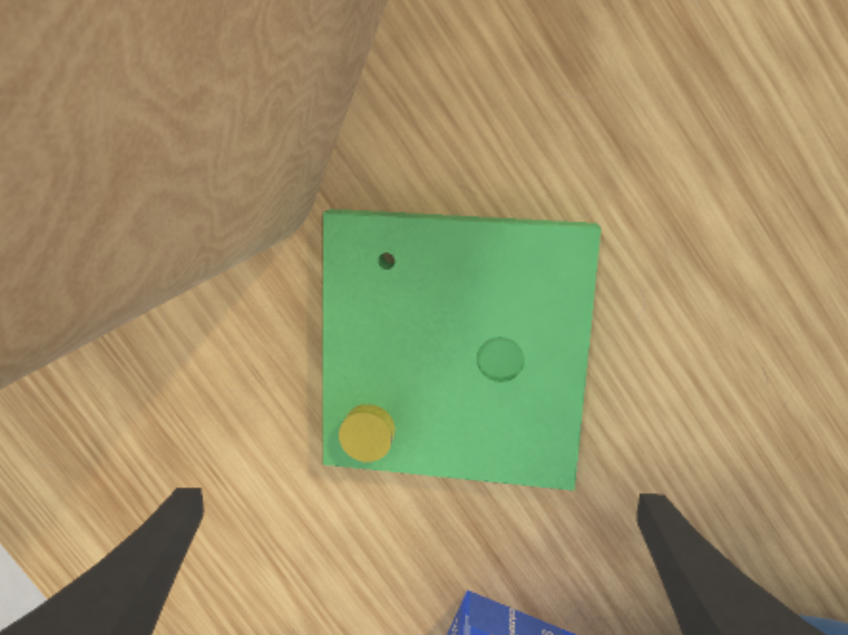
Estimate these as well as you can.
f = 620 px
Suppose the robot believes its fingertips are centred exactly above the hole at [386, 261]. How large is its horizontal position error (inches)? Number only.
1.4

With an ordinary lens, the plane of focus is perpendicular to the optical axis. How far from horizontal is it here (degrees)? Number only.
19

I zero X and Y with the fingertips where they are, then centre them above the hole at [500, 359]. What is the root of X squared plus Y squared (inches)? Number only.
0.8

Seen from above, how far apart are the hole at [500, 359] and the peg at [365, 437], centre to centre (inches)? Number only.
2.3

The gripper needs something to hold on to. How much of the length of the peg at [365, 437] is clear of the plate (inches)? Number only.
0.3

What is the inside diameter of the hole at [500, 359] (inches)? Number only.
0.7

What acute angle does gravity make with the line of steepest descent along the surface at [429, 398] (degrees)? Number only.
90

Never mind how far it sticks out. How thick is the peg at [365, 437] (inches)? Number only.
0.8

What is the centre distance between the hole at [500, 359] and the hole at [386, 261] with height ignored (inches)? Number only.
2.2

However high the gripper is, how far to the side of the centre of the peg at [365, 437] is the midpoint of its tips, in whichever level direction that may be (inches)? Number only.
2.2

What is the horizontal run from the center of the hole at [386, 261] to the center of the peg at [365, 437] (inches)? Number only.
2.6

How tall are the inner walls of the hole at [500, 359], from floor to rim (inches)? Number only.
0.2

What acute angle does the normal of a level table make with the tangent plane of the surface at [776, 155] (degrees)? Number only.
90

